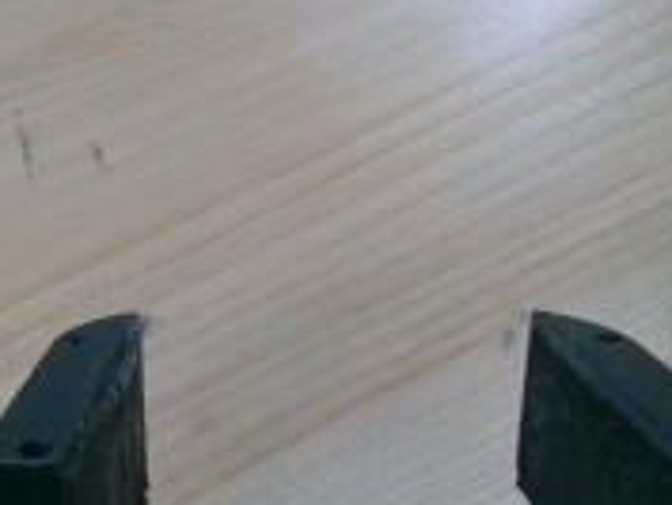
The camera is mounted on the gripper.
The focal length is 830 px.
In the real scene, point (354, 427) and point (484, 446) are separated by 1.1 inches, point to point.
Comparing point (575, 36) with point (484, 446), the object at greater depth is point (575, 36).
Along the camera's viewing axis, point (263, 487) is 6.7 inches out.
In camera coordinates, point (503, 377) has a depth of 7.0 inches.
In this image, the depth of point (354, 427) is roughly 6.9 inches.
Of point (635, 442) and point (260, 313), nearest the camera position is point (635, 442).
